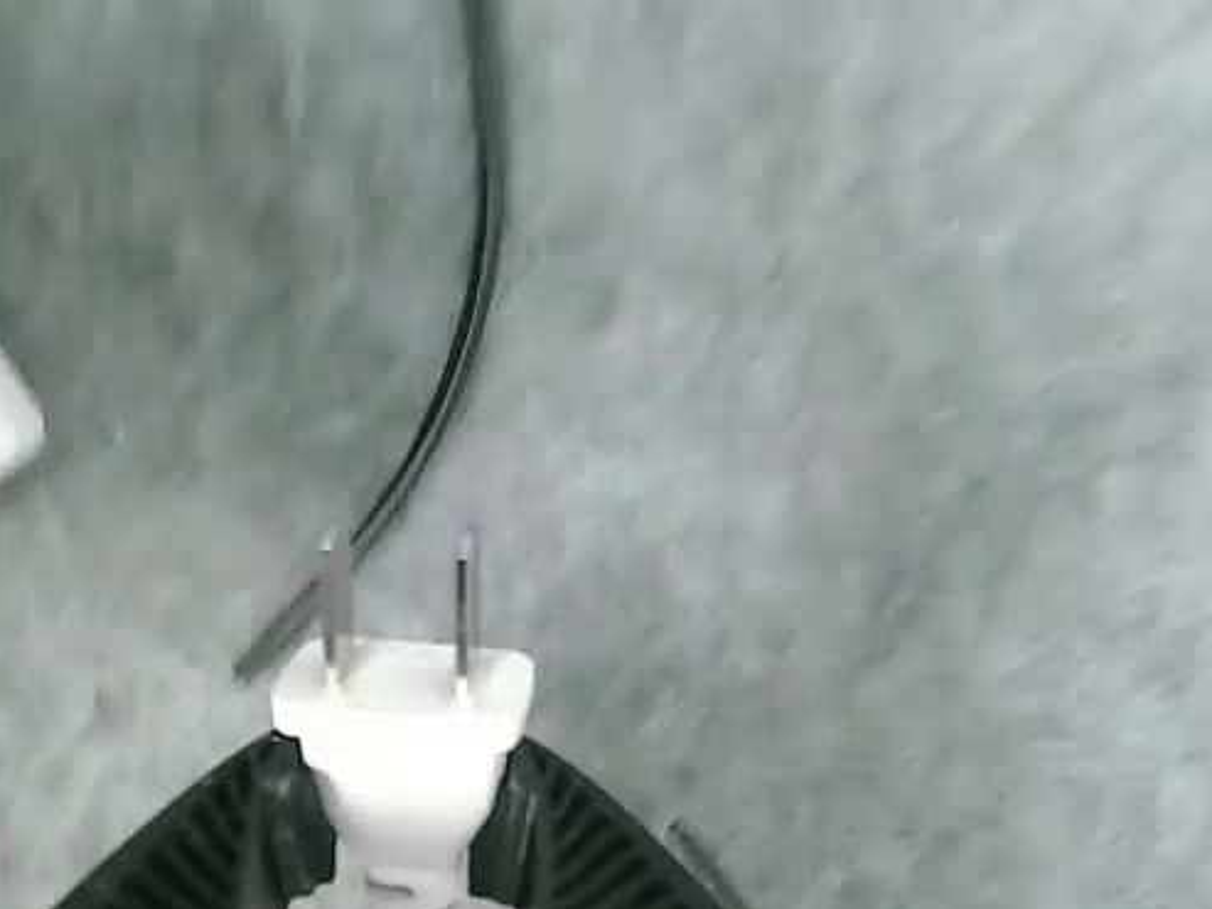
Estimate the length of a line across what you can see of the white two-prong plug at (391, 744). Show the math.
True size ≈ 2.3 cm
Edge pixels: (274, 713), (499, 774)
Size in pixels = sqrt((499 - 274)^2 + (774 - 713)^2) = 233 px
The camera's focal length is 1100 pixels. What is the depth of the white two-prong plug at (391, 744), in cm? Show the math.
Distance = focal length * true size / size in pixels = 1100 * 2.3 / 233 = 10.9 cm
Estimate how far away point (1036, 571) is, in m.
0.208
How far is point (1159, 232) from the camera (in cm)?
19.1
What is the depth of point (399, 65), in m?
0.160
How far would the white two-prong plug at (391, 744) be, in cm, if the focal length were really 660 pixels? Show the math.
Distance = focal length * true size / size in pixels = 660 * 2.3 / 233 = 6.5 cm
